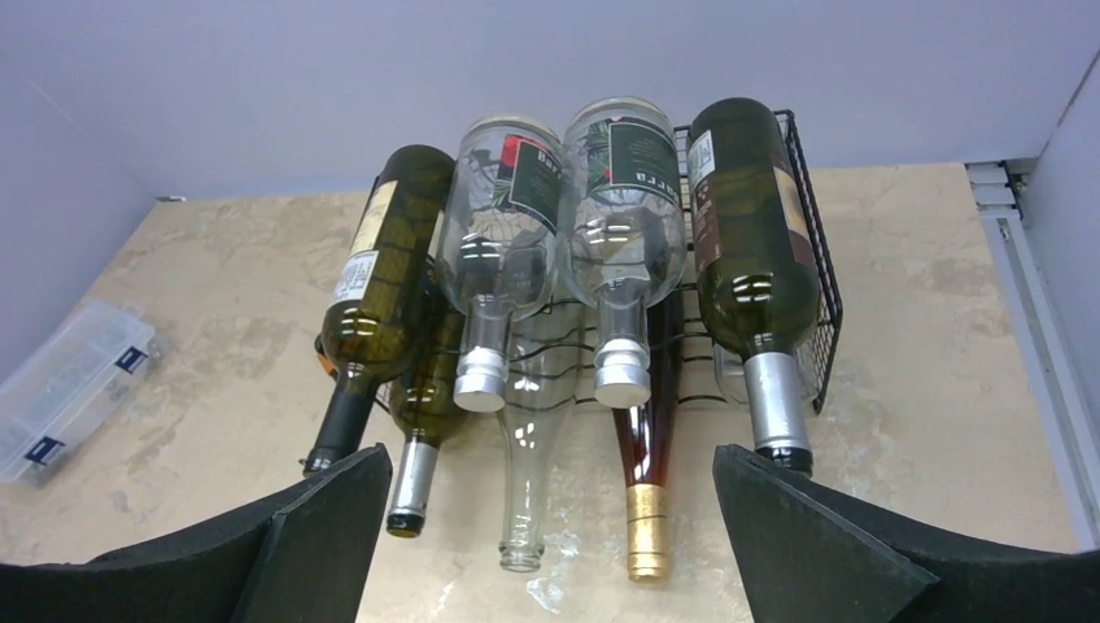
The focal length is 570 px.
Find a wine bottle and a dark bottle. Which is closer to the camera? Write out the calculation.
Wine bottle: pixel (372, 331), depth: about 39.1 cm
Dark bottle: pixel (430, 418), depth: about 46.6 cm
Depths: 39.1 < 46.6
Closer to the camera: wine bottle
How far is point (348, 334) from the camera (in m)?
0.390
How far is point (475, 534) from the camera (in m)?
0.466
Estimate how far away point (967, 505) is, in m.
0.395
